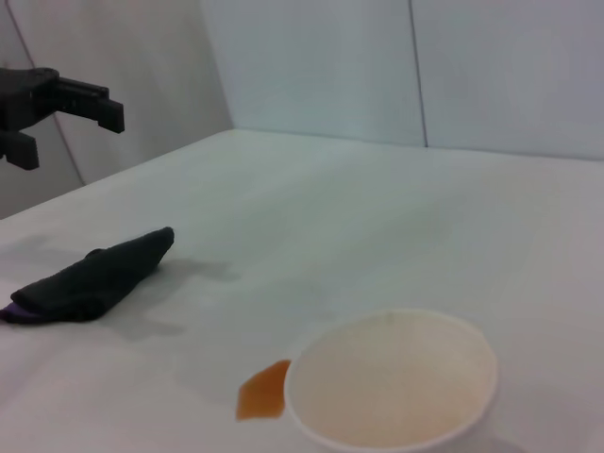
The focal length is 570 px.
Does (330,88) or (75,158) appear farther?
(75,158)

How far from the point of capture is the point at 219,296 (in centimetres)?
43.1

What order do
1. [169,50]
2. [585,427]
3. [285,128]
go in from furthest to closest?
[169,50] → [285,128] → [585,427]

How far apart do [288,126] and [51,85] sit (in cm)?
44.2

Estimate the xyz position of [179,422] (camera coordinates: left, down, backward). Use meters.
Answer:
(0.070, 0.106, -0.313)

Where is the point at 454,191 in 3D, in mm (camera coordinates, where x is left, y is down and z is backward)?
(-132, -34, -519)

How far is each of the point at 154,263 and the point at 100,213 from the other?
0.223m

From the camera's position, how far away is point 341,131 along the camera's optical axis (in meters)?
0.727

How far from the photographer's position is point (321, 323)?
0.373m

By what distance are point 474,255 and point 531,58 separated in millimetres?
207

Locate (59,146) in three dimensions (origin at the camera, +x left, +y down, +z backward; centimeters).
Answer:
(80.4, -26.4, -186.6)

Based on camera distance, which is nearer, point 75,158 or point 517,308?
point 517,308

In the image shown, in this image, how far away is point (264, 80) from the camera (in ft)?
2.616

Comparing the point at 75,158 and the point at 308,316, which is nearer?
the point at 308,316

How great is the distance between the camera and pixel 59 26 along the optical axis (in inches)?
61.37

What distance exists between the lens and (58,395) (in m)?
0.358

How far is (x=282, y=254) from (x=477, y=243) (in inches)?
6.10

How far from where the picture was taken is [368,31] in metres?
0.627

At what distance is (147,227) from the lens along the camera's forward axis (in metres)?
0.593

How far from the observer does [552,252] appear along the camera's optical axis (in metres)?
0.394

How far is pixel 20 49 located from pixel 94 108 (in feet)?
5.298

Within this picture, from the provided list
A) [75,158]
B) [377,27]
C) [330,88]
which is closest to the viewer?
[377,27]

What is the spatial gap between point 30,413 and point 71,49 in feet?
4.746
